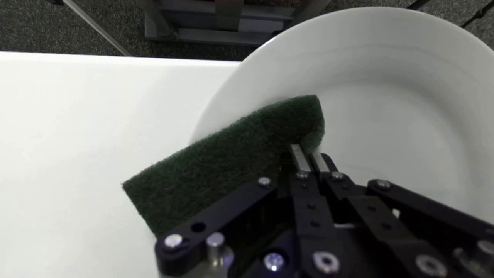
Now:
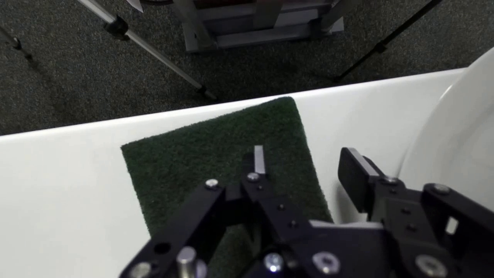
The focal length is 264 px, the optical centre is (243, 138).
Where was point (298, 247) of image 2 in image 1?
on the gripper
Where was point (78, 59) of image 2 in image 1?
[26, 23]
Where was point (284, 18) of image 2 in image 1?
[246, 24]
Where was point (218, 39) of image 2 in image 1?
[179, 31]
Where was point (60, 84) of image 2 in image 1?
[0, 45]
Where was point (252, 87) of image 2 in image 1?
hidden
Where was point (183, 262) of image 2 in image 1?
on the gripper
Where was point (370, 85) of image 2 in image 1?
[199, 65]
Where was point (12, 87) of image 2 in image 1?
out of view
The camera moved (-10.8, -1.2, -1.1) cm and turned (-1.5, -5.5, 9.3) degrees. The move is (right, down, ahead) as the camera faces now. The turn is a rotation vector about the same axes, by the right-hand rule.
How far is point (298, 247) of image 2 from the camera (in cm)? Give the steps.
Match in image 1: it moves with the camera, so can't triangulate
Depth by eye ≈ 7.6 cm
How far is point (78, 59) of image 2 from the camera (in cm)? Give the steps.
Match in image 1: (26, 23)
Lens distortion: small
Corrected for the turn = (26, 23) rotated by (1.5, 5.5, -9.3) degrees = (49, 56)
Parallax in x = 49 - 78 = -29 px
Pixels from centre = 49 - 243 = -194 px
Depth = (focal length × move right - pixels from centre × move ahead) / parallax = (264 × (-10.8) - (-194) × (-1.1)) / (-29) = (-2851.2 - 213.4) / (-29) = -3064.6 / (-29) = 105.7 cm
